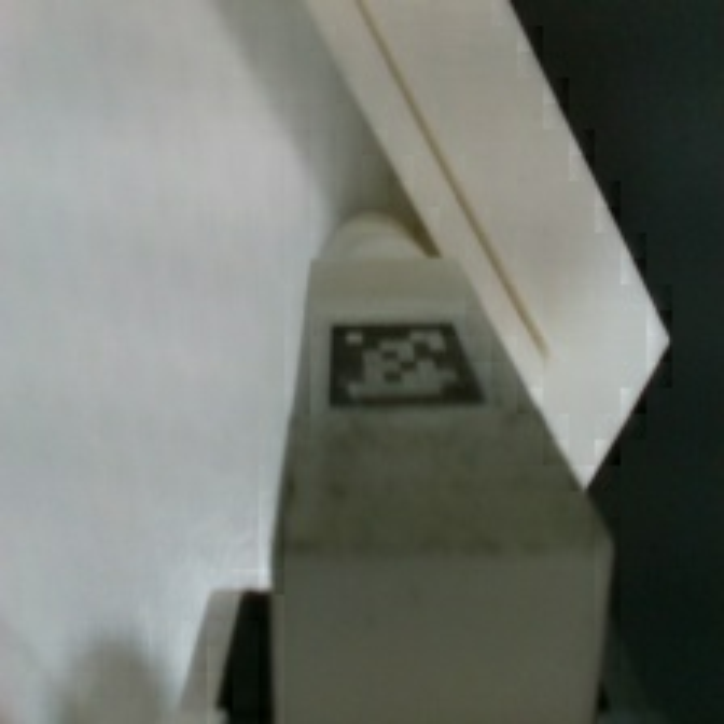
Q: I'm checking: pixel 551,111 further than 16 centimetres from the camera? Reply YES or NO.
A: NO
